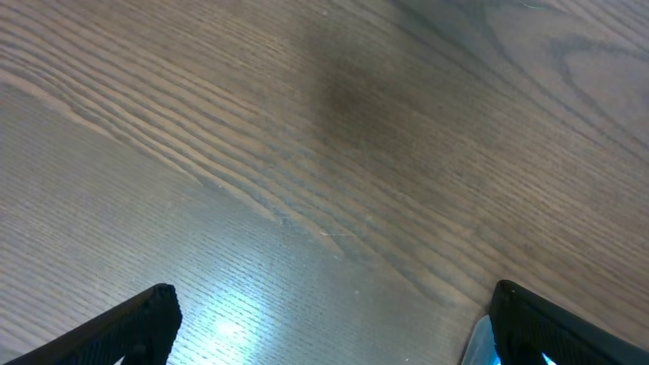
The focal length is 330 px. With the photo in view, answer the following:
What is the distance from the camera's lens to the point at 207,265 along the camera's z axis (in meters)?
0.280

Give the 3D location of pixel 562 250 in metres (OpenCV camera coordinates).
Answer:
(0.212, 0.061, 0.293)

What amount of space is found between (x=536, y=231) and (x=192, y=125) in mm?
320

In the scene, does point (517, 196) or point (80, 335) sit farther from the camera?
point (517, 196)

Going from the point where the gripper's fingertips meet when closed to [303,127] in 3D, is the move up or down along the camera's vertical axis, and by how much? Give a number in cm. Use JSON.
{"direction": "up", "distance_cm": 8.3}

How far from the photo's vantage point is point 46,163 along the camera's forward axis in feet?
0.912

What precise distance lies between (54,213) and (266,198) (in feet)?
0.591

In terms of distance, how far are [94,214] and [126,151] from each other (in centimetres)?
6.0

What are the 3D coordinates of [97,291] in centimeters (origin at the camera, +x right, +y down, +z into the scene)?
(-19.3, 9.2, 27.6)

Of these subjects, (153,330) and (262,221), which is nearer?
(153,330)

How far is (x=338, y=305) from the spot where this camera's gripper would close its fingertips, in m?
0.202

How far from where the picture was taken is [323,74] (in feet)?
0.958

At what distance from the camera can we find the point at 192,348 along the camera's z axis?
0.908 feet

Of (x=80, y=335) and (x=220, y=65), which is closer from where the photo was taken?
(x=80, y=335)

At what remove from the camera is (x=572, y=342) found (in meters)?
0.063

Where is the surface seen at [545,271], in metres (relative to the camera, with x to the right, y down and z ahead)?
(0.196, 0.079, 0.292)

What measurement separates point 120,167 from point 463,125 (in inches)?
11.95

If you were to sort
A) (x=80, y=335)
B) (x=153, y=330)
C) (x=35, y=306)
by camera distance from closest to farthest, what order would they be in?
(x=80, y=335) → (x=153, y=330) → (x=35, y=306)

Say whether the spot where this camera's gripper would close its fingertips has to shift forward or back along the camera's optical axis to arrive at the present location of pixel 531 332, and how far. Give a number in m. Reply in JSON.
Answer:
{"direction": "back", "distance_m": 0.023}

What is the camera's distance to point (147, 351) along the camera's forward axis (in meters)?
0.085

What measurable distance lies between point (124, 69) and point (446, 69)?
0.286 meters

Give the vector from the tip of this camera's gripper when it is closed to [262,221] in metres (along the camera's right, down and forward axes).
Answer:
(-0.054, -0.001, 0.189)

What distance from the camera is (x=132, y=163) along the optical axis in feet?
0.923

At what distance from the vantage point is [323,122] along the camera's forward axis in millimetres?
290

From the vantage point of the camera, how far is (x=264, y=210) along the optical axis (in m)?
0.284

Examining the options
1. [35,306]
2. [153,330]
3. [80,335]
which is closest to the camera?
[80,335]

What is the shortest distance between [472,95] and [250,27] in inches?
8.17
